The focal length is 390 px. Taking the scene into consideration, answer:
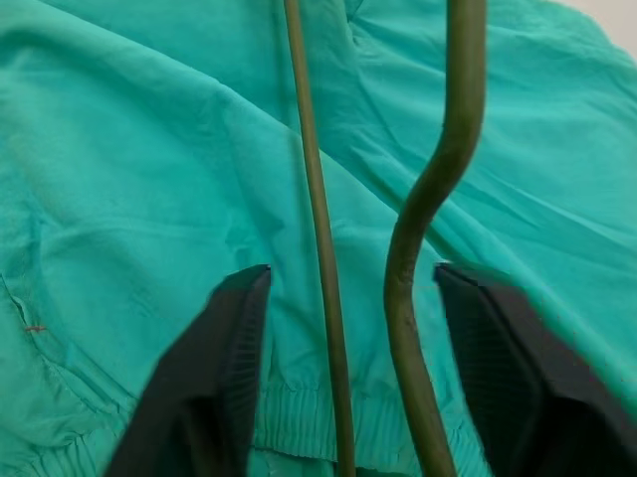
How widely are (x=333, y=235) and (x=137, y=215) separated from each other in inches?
2.68

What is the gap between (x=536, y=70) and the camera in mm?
223

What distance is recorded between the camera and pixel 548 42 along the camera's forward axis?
0.754 feet

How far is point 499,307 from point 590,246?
0.151 metres

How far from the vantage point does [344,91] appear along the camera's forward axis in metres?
0.171

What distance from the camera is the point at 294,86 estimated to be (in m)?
0.166

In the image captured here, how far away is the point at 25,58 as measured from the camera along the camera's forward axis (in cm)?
14.1

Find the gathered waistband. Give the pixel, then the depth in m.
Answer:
[300,428], 0.123 m

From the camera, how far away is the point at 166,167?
5.61 inches

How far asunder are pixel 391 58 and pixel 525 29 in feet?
0.332

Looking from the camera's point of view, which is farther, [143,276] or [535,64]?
[535,64]

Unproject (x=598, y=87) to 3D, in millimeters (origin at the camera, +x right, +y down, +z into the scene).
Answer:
(170, -92, 232)

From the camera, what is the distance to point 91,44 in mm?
142

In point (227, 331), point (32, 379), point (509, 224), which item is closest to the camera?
point (227, 331)

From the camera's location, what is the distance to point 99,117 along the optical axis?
0.467 ft

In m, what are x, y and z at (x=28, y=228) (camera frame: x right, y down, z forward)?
(-0.093, -0.004, 0.126)

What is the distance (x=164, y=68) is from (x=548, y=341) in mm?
146

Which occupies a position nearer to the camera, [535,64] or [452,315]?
[452,315]
